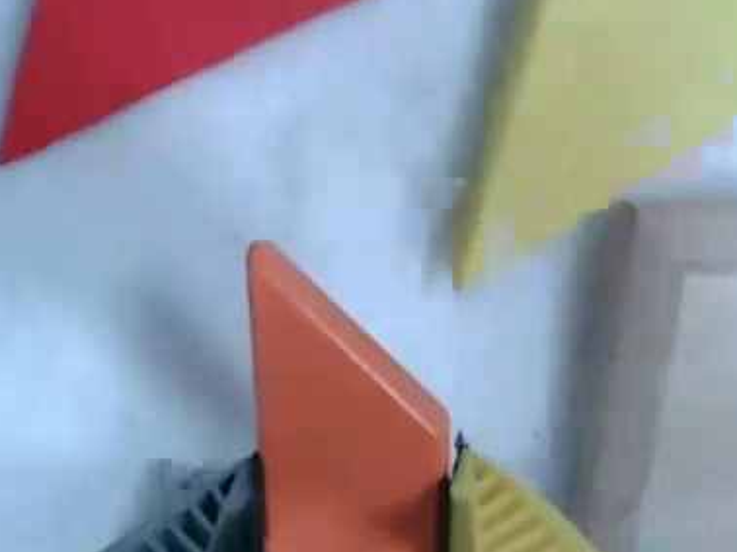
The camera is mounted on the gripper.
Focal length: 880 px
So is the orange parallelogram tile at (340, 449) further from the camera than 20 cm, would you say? no
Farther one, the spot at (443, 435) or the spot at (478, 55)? spot at (478, 55)
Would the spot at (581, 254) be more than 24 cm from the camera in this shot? no
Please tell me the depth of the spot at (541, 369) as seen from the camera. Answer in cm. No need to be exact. 16
